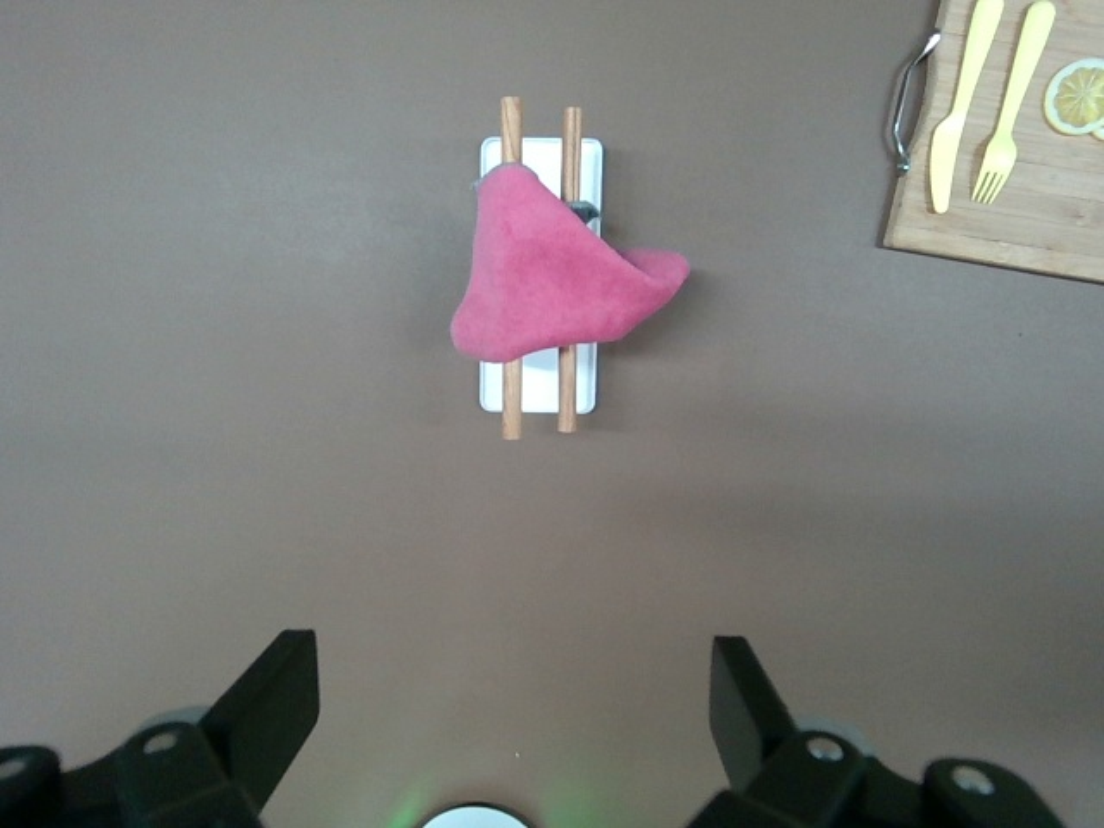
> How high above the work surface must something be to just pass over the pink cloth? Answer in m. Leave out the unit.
0.141
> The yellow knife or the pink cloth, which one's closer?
pink cloth
